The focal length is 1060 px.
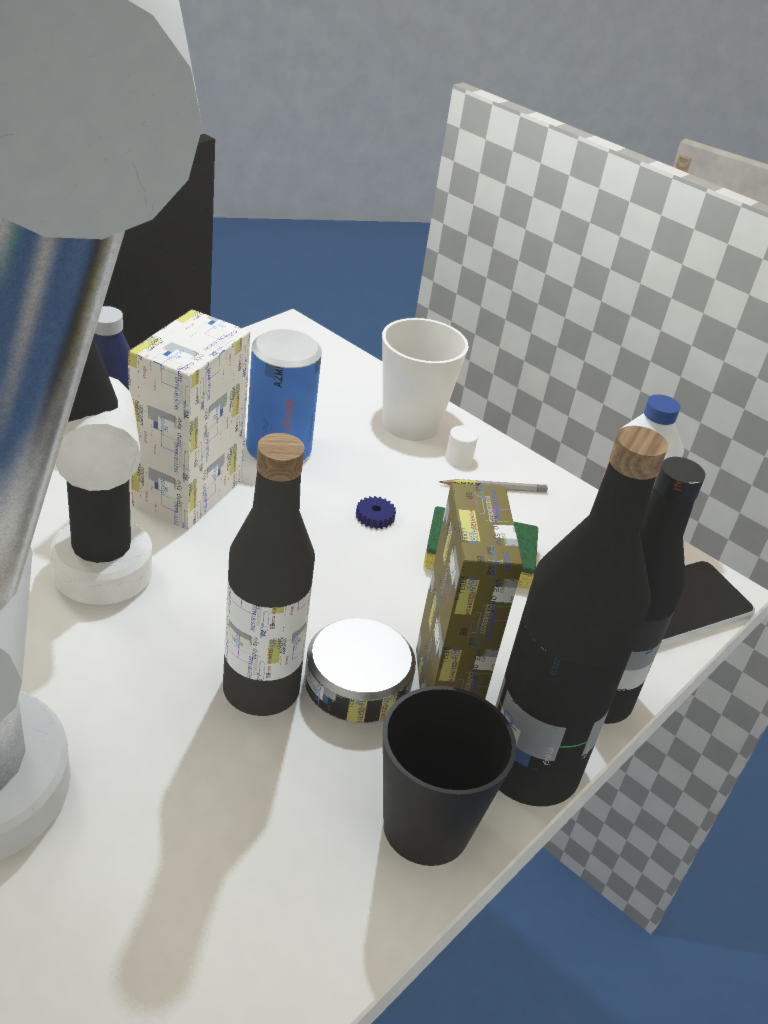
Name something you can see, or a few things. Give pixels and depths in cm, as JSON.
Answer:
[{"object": "gear", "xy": [375, 512], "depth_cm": 99.6}, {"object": "cylinder", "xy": [461, 446], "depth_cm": 106.9}]

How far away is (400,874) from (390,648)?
178 millimetres

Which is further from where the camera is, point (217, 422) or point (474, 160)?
point (474, 160)

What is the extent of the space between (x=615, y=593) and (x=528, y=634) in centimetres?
7.2

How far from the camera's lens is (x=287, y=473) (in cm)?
67.9

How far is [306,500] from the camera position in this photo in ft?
3.323

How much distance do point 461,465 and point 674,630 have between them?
0.280 metres

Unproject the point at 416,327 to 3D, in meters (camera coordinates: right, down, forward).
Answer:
(0.034, -0.193, 1.107)

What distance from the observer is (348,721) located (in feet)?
2.642

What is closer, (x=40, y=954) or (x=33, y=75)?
(x=33, y=75)

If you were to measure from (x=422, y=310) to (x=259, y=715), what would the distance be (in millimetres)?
854

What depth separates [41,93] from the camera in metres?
0.397

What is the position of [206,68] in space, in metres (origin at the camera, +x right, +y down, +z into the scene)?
(-0.552, -1.380, 3.299)

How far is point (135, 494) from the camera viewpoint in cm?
96.3

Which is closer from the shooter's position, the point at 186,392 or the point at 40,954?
the point at 40,954

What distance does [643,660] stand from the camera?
800 mm

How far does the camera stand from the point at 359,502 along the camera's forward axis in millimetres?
1005

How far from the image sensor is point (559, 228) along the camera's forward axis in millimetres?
1307
